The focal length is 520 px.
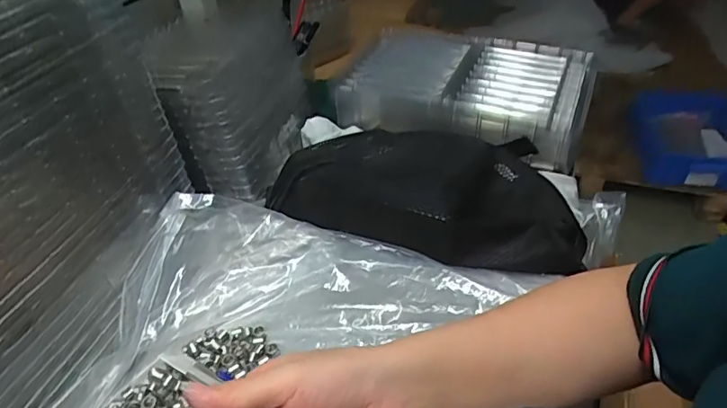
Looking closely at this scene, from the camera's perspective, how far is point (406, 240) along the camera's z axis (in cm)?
45.4

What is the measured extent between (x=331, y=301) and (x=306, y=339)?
0.120 feet

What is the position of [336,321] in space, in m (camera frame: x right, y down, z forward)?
(-0.023, 0.097, 0.427)

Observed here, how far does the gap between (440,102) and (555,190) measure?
155 millimetres

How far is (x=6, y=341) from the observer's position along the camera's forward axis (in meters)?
0.323

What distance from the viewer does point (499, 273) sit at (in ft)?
1.461

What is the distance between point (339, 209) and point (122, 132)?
0.619ft

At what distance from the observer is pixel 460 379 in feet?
1.029

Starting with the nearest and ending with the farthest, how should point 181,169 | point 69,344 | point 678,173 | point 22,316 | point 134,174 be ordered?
point 22,316 < point 69,344 < point 134,174 < point 181,169 < point 678,173

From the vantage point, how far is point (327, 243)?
482 mm

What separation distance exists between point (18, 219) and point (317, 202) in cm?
23.2

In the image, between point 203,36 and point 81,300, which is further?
point 203,36

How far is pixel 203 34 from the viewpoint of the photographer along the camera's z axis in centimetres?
60.8

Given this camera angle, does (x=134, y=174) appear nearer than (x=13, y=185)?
No

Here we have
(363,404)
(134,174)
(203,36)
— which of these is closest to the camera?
(363,404)

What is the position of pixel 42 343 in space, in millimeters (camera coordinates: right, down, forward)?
(-218, 95, 352)

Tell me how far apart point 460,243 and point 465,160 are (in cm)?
9.3

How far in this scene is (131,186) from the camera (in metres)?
0.412

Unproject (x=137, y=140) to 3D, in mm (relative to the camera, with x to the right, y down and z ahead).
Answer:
(-181, -51, 414)

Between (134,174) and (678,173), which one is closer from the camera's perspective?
(134,174)

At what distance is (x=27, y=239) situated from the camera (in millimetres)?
327

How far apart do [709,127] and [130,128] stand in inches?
59.16

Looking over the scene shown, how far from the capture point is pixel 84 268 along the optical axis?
375mm
